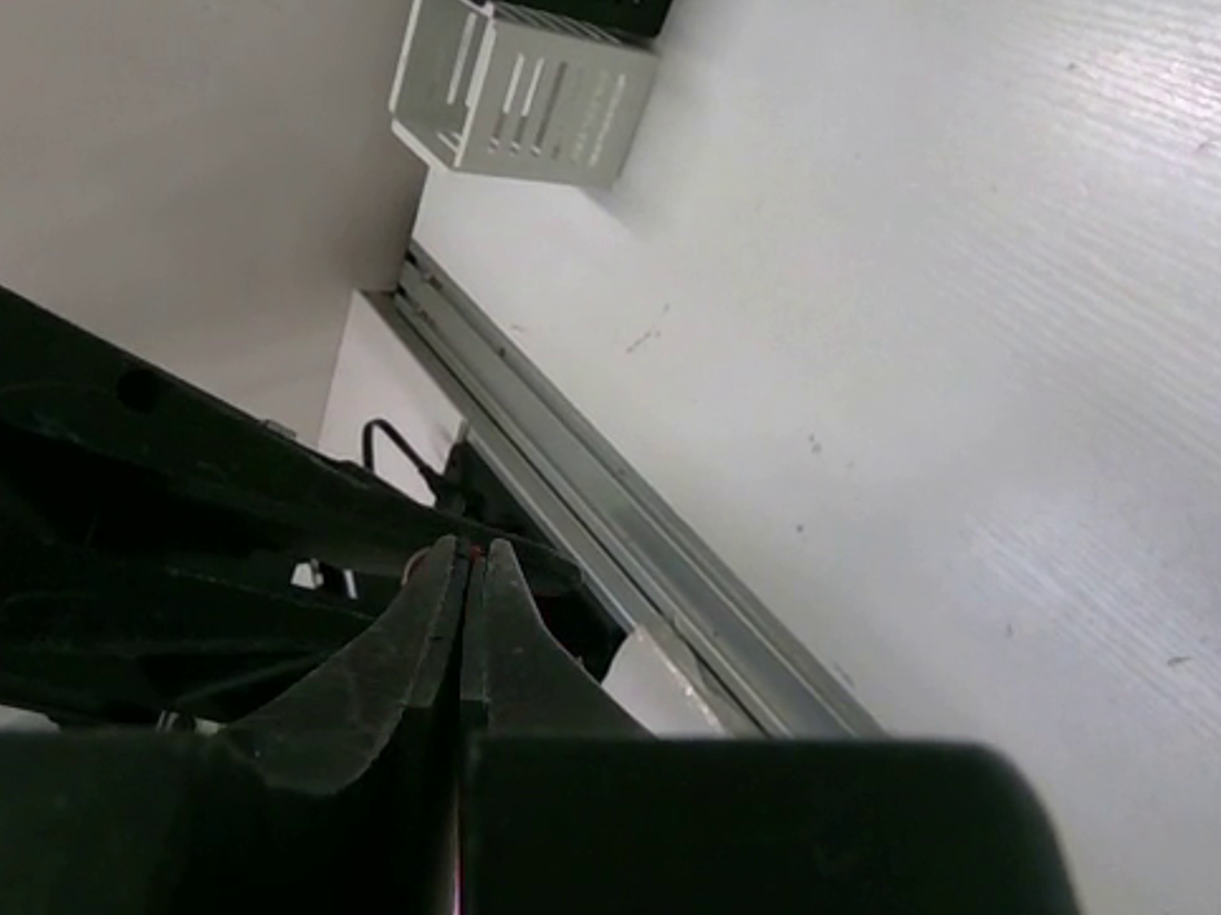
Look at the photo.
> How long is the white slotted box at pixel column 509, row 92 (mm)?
~130 mm
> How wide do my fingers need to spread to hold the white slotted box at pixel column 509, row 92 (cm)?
~8.1 cm
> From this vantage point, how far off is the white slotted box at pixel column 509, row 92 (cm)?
~48.5 cm
